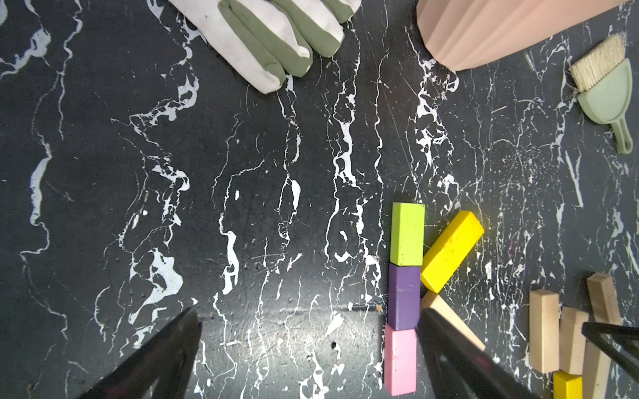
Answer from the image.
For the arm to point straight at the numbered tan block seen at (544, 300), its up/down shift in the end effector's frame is 14.5 cm down.
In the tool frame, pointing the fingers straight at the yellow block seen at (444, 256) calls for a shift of 14.3 cm right and 7.6 cm down.
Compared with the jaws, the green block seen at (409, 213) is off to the right.
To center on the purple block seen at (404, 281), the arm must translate right.
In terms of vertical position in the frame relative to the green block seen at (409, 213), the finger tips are further down.
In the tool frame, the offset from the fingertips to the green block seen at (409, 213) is 10.0 cm right, 3.3 cm down and 13.7 cm forward.
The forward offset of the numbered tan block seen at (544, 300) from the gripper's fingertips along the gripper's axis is 13.0 cm.
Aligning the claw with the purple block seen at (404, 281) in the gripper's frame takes 9.4 cm right and 8.9 cm down.
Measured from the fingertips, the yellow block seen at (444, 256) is 20.5 cm away.
